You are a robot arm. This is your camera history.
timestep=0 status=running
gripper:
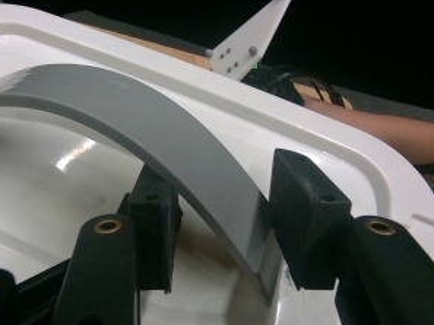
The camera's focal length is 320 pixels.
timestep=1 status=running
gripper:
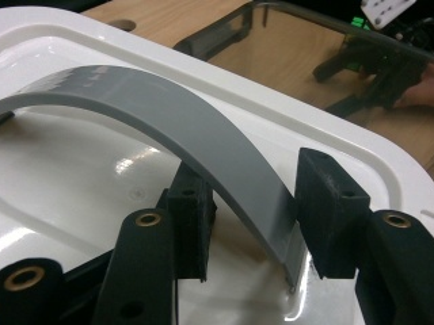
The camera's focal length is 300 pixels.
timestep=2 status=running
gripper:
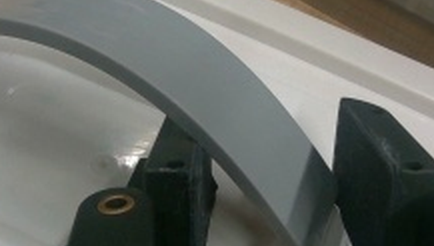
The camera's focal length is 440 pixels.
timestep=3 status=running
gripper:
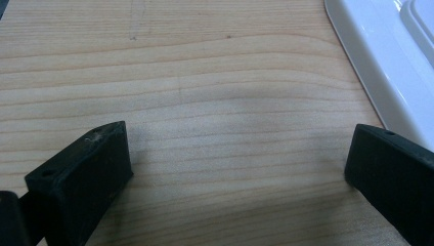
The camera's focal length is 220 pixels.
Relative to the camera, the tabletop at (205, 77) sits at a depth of 116 mm.
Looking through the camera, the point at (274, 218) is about 89 mm away.
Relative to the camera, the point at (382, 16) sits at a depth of 124 mm.
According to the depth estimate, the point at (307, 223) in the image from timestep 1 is 91 mm from the camera.
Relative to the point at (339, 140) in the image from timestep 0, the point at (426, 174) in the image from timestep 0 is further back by 205 mm.
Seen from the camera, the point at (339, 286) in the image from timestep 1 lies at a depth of 95 mm.
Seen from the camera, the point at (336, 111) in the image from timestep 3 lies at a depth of 109 mm.
